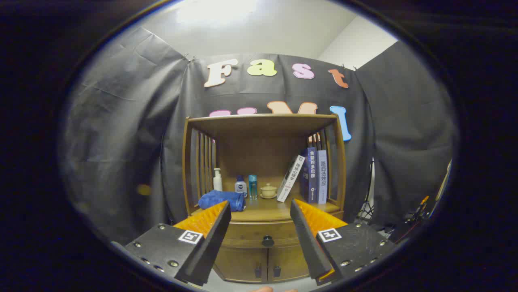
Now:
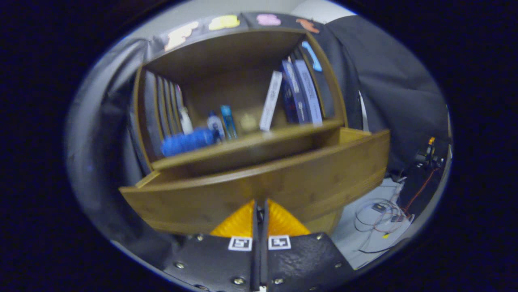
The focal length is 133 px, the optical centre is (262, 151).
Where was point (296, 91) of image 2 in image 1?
[312, 176]
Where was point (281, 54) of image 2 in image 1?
[309, 130]
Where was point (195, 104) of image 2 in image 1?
[225, 158]
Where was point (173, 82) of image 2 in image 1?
[210, 138]
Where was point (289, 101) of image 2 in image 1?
[305, 181]
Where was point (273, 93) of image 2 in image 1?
[294, 172]
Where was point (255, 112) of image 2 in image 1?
[276, 182]
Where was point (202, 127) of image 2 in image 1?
[230, 185]
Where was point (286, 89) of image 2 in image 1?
[305, 170]
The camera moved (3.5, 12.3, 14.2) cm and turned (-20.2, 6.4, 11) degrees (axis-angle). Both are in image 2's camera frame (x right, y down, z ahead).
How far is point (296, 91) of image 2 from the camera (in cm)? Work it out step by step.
In image 1: (312, 176)
Lens distortion: too large to triangulate
Estimated depth: about 38.9 cm
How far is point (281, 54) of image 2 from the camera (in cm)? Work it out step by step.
In image 1: (309, 130)
Lens distortion: too large to triangulate
Estimated depth: about 43.6 cm
